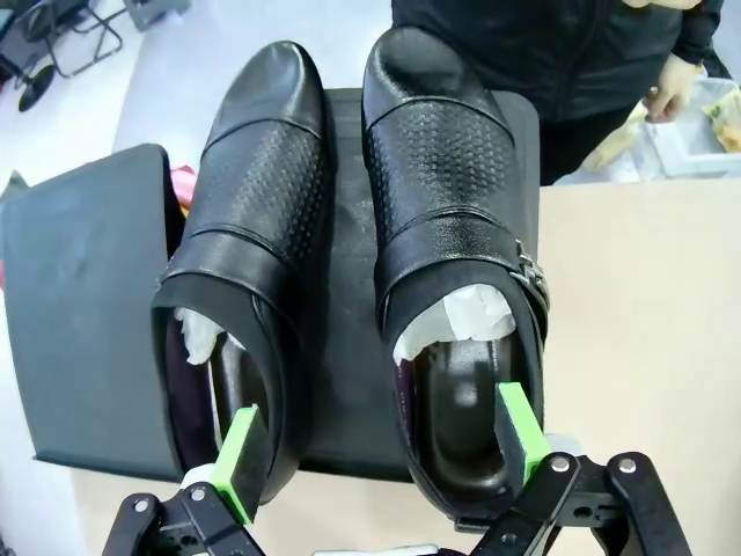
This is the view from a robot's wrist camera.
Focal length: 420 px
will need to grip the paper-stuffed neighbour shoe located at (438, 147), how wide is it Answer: Measured across, the paper-stuffed neighbour shoe located at (438, 147) comes to 6.8 cm.
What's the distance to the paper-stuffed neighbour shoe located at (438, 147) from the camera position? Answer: The camera is separated from the paper-stuffed neighbour shoe located at (438, 147) by 18.7 cm.
